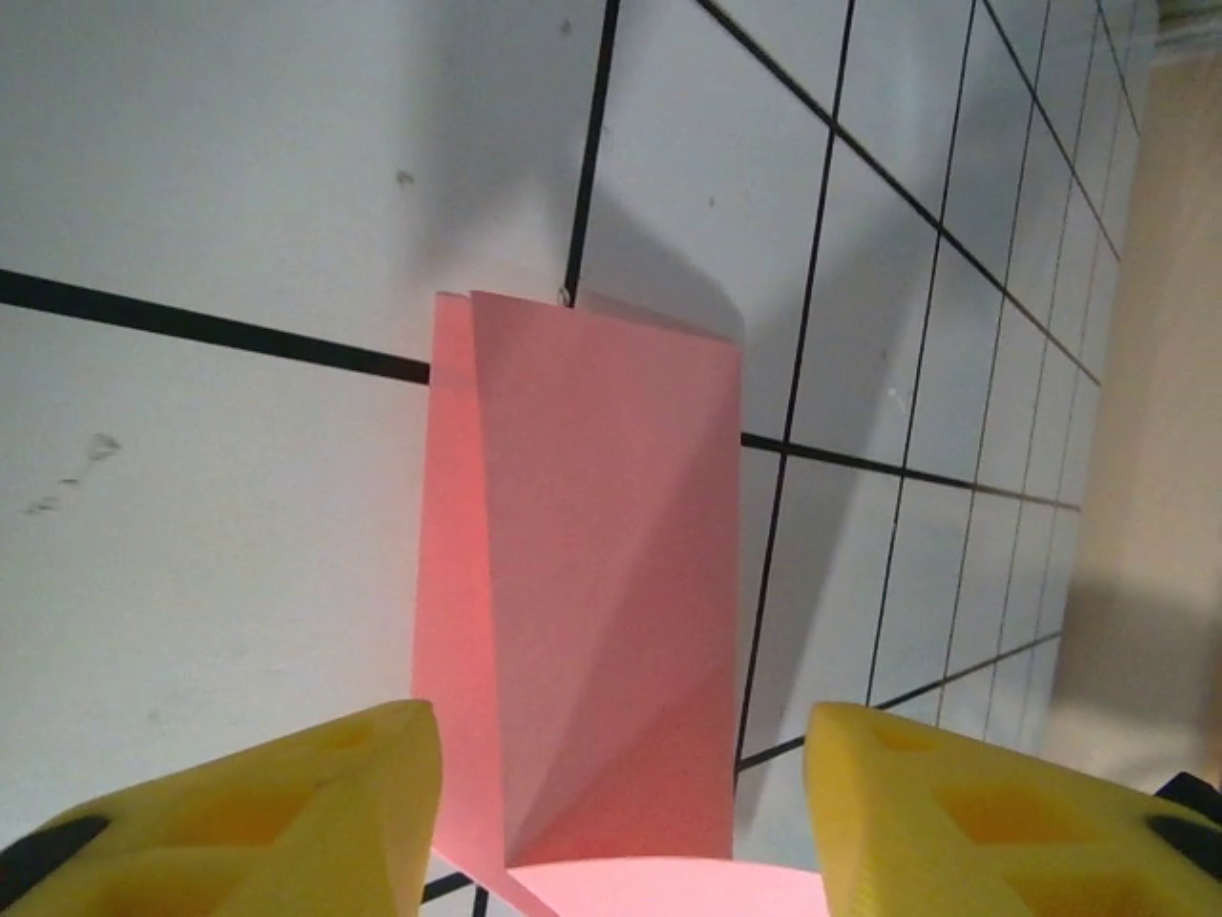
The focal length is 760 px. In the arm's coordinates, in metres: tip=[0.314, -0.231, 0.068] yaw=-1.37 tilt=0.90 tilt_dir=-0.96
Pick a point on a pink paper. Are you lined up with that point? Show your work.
Pink paper: at (579, 535)
Spot straight below the gripper: (366, 628)
Gap right in the image: about 0.038 m
Gap up in the image: about 0.013 m
Image right, in the arm's axes = (cos(yaw), sin(yaw)) = (cos(-1.37), sin(-1.37)) = (0.199, -0.980)
Image up, in the arm's axes = (-sin(yaw), cos(yaw)) = (0.980, 0.199)
Move = gap right * image right + gap up * image up = 0.038 * (0.199, -0.980) + 0.013 * (0.980, 0.199) = (0.020, -0.035) m
New position = tip + move = (0.314, -0.231) + (0.020, -0.035) = (0.334, -0.266) m
Distance to move = sqrt(0.020^2 + (-0.035)^2) = 0.040 m
Lined up (within 0.02 m)? 0.040 >= 0.02, so no
